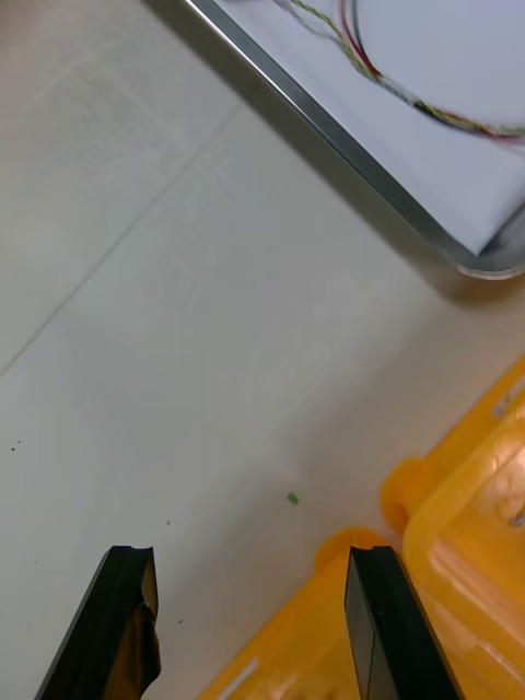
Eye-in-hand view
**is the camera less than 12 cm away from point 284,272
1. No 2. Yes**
1. No

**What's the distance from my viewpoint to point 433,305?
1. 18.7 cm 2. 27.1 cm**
2. 27.1 cm

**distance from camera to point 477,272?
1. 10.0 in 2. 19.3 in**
1. 10.0 in

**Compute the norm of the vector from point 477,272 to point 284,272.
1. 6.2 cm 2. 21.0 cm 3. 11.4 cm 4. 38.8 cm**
3. 11.4 cm

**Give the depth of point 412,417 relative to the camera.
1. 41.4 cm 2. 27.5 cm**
2. 27.5 cm

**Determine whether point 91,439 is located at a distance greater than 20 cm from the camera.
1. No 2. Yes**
2. Yes

